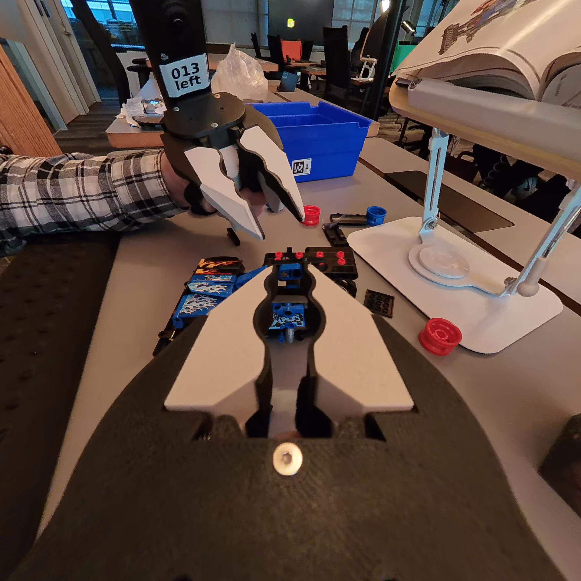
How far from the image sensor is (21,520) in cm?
13.7

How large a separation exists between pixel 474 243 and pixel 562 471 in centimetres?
30.0

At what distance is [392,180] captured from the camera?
537mm

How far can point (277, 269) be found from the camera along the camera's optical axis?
0.134 meters

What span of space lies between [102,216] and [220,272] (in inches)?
8.07

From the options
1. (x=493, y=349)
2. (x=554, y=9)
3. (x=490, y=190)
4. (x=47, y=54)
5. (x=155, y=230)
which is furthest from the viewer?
(x=47, y=54)

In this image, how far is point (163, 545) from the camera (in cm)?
3.9

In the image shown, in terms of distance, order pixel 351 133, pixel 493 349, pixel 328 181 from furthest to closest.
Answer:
1. pixel 328 181
2. pixel 351 133
3. pixel 493 349

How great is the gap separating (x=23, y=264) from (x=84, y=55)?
644.5 cm

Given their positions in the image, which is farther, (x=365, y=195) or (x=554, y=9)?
(x=365, y=195)

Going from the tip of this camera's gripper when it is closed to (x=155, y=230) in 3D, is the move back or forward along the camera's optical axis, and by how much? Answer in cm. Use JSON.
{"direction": "forward", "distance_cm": 20.9}

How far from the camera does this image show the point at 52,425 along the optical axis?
0.559 ft

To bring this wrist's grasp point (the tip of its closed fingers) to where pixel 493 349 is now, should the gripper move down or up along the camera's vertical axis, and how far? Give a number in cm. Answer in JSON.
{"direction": "down", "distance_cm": 7.1}

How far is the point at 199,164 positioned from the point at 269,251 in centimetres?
15.5

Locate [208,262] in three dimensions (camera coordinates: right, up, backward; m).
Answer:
(-0.074, 0.025, -0.221)

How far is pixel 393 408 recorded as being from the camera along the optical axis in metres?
0.063

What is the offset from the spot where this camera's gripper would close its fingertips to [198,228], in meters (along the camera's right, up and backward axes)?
(-0.140, 0.080, -0.218)

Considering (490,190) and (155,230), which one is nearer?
(155,230)

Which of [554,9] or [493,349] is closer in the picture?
[554,9]

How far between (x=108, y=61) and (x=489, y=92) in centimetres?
237.1

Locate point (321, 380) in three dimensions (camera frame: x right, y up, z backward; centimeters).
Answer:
(0.9, -2.6, -7.0)

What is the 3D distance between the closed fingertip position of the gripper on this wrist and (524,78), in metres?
0.200

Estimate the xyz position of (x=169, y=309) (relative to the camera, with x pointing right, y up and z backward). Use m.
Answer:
(-0.129, -0.020, -0.260)

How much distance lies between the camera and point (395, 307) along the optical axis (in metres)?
0.274

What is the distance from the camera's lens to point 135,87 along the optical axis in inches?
137.27

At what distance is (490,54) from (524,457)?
0.286 metres

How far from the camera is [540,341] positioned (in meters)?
0.248
